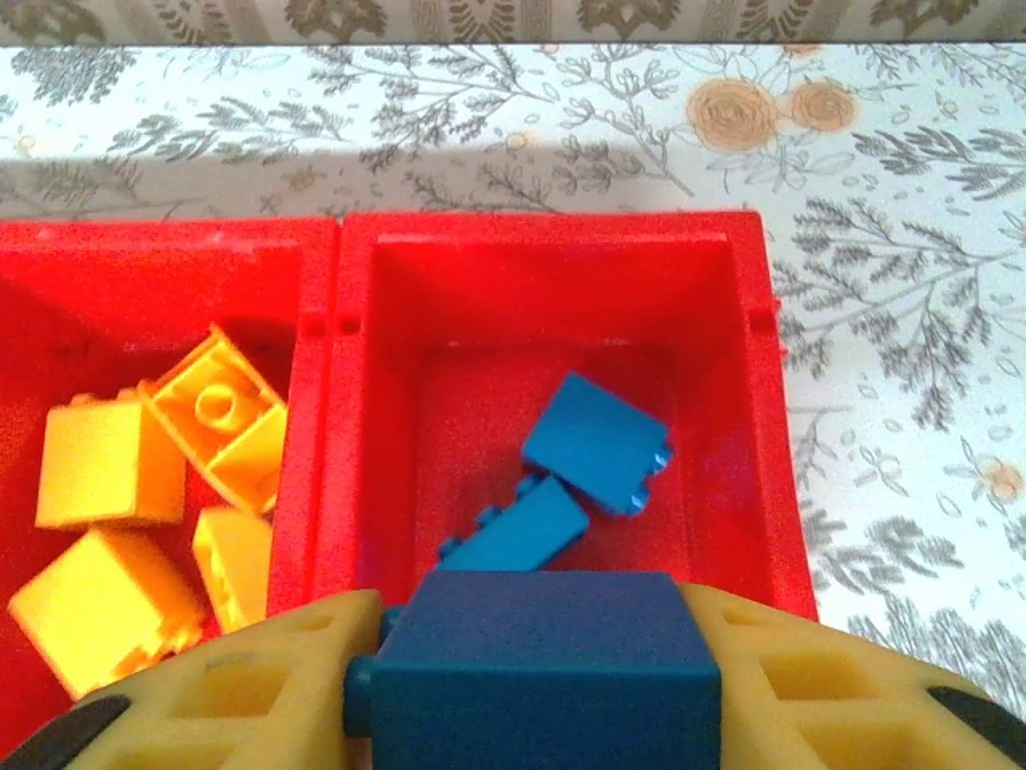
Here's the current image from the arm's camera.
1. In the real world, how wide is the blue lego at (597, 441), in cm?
About 3.9 cm.
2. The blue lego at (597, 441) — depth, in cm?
About 20.3 cm.
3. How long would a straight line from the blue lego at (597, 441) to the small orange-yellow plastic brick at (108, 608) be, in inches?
About 6.3 in.
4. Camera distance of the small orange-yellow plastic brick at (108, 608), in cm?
About 19.0 cm.
